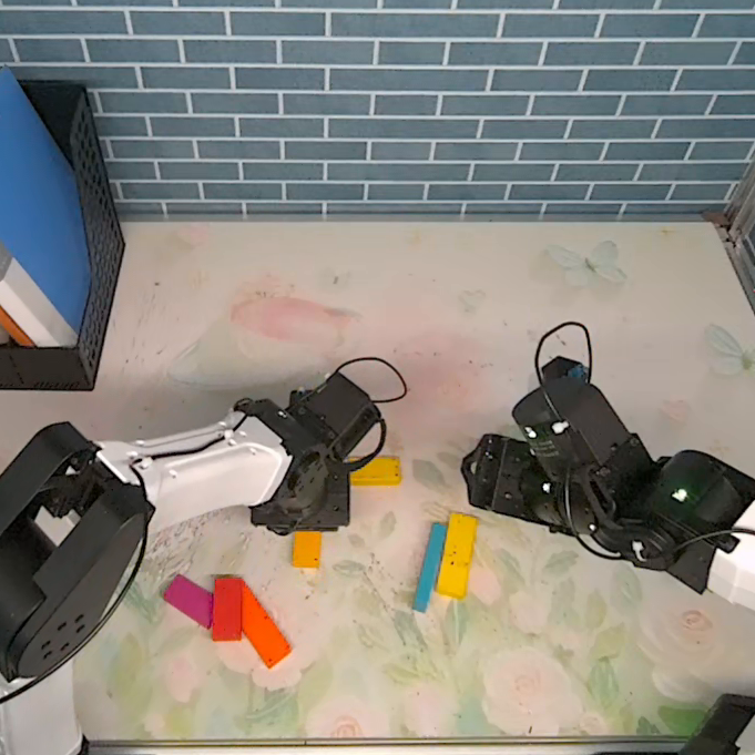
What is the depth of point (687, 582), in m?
0.553
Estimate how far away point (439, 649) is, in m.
0.847
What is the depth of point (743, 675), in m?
0.830
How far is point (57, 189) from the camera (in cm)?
105.2
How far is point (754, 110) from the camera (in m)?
1.130
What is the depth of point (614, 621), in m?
0.869
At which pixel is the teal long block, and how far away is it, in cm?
(434, 552), 87.8 cm
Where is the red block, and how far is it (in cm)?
(228, 613), 84.3 cm
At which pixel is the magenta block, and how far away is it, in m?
(181, 594), 0.872 m
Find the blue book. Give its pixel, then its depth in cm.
(10, 196), 102.3 cm
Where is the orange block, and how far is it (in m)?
(262, 632), 0.851 m
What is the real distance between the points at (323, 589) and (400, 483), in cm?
15.6
